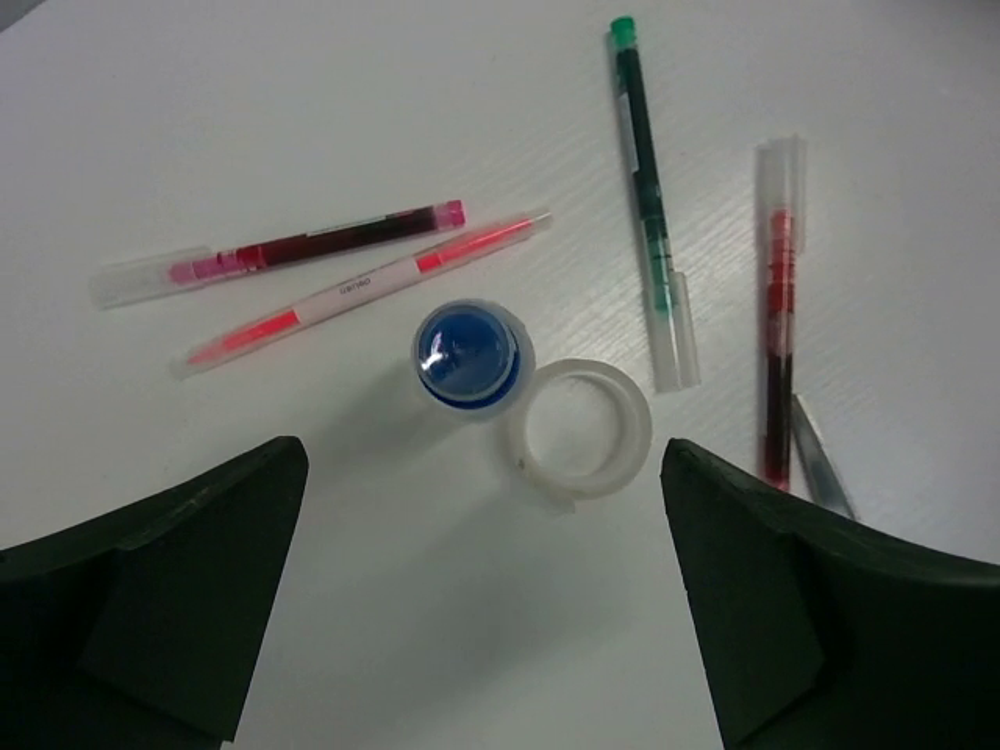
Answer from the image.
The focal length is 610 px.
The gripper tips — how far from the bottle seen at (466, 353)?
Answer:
around 3.5cm
